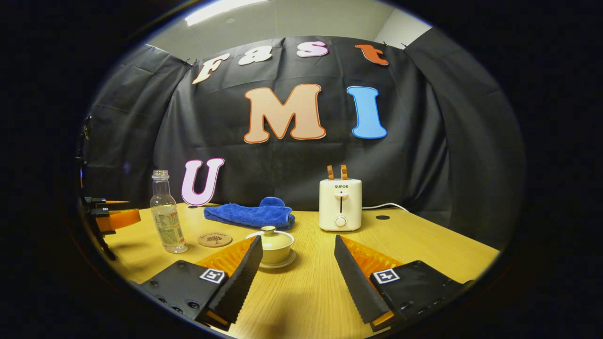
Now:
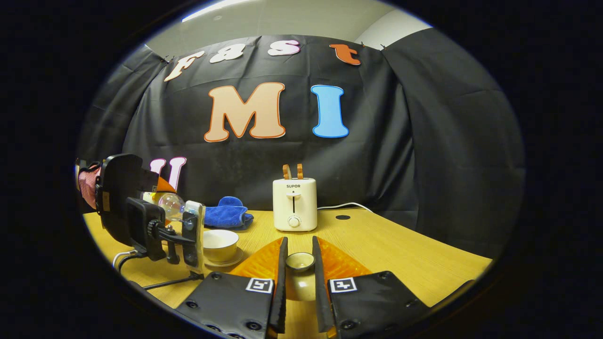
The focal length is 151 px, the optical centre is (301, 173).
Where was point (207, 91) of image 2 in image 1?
[243, 92]
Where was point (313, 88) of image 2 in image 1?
[349, 89]
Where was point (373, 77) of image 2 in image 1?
[403, 78]
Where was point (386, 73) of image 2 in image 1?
[414, 73]
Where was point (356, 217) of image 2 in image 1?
[395, 217]
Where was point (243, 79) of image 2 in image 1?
[277, 81]
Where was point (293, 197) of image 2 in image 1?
[340, 198]
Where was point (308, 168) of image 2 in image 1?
[350, 169]
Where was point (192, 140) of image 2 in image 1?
[231, 142]
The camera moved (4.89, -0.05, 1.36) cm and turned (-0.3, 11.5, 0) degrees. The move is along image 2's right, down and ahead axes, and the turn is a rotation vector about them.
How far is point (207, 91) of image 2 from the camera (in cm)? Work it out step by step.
Same point in image 1: (243, 92)
Lens distortion: too large to triangulate
Depth by eye ≈ 58.2 cm
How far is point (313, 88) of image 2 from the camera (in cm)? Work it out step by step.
Same point in image 1: (349, 89)
Lens distortion: too large to triangulate
Depth by eye ≈ 64.4 cm
